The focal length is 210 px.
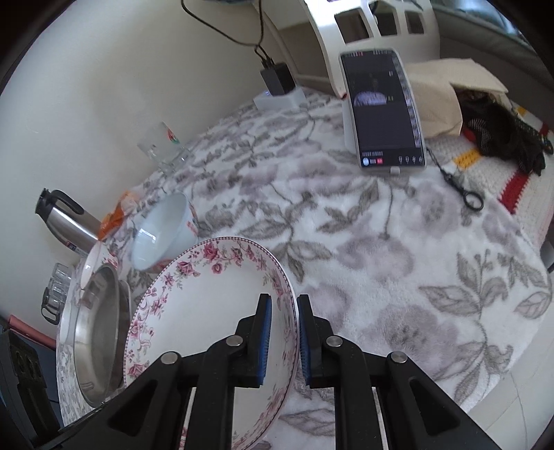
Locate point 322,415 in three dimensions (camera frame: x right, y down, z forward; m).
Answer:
(0.031, 0.131, 0.121)

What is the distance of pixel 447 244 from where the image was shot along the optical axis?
0.469ft

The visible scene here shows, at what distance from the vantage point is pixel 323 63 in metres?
0.471

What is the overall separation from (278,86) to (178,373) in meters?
0.445

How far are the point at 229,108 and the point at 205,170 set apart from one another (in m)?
0.297

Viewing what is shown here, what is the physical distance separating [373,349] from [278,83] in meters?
0.436

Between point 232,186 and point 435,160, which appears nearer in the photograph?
point 435,160

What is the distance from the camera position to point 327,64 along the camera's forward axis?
27.0 cm

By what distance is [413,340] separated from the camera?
4.86 inches

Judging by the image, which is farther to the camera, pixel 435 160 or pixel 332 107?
pixel 332 107

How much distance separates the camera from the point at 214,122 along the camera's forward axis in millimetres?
528

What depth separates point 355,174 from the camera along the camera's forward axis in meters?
0.216

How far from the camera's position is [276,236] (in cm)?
21.8

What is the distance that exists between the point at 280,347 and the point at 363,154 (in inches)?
7.74

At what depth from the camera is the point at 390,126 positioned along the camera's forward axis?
0.584 feet

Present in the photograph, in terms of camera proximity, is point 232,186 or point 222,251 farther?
point 232,186

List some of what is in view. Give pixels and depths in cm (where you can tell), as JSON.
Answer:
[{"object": "leaf-patterned cloth", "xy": [364, 260], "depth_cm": 17.0}, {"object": "steel flask", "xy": [69, 222]}, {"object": "table", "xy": [398, 277], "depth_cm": 15.1}, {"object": "glass", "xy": [166, 147]}, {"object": "propped phone", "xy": [383, 111], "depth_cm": 17.6}, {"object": "flowered plate", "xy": [215, 312], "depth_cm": 16.7}]

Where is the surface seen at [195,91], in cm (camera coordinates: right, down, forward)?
(-23.5, -42.2, 44.2)
